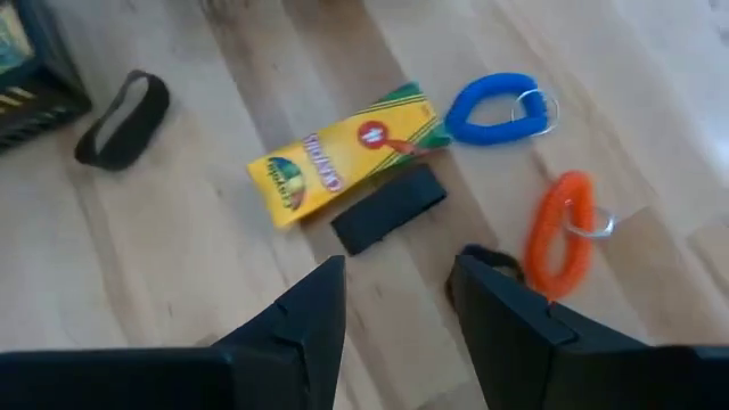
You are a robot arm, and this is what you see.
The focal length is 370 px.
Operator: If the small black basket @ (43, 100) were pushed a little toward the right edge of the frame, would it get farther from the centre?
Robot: no
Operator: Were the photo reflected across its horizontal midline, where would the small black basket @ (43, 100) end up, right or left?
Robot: left
